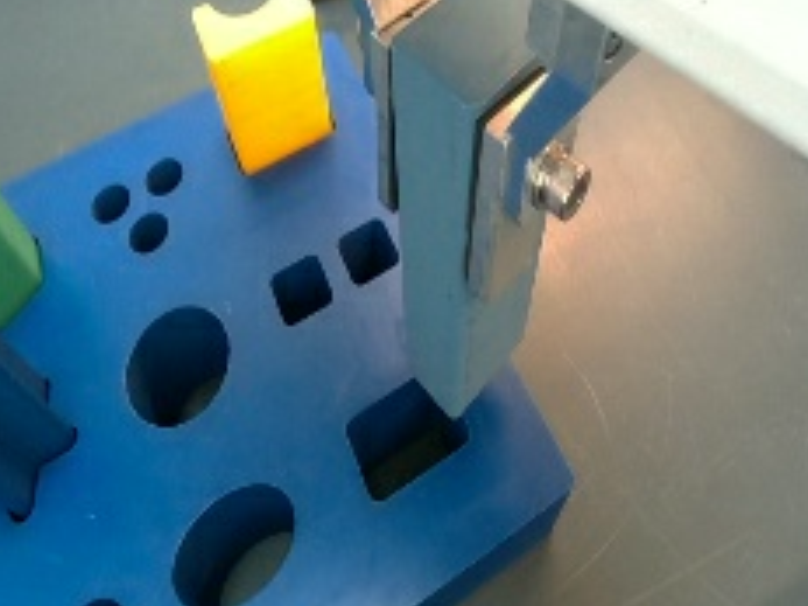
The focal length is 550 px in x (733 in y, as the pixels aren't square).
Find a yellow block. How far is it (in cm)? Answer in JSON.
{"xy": [264, 82], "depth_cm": 24.4}
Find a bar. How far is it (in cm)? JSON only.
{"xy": [445, 267], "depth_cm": 15.2}
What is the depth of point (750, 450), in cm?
26.0
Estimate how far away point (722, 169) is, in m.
0.329
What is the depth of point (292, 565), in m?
0.196
